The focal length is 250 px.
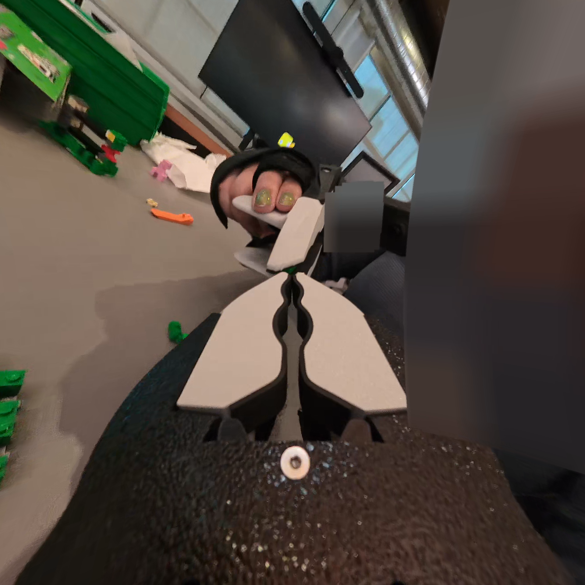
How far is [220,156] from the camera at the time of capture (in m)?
0.725

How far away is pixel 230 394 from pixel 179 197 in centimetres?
50.9

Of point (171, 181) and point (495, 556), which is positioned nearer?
point (495, 556)

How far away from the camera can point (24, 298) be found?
0.536 feet

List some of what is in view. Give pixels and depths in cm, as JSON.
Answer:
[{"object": "grey table", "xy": [79, 253], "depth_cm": 22.0}]

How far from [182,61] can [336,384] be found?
14.438 ft

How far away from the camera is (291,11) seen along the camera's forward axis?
211.0cm

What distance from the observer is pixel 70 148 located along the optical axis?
0.329 m

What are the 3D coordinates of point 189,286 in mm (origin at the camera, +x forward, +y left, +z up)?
(294, 123, 7)

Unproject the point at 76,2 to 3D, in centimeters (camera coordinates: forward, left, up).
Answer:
(128.6, 113.0, 152.1)

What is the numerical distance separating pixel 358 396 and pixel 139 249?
0.300 m

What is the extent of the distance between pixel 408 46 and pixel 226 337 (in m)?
4.433

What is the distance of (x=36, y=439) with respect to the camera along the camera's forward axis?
0.121 meters

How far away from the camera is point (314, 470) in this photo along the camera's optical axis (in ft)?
0.159

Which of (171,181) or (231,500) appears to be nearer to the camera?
(231,500)

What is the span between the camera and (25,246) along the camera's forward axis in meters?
0.190

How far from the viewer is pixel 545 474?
0.227 metres

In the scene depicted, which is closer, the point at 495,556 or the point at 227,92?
the point at 495,556
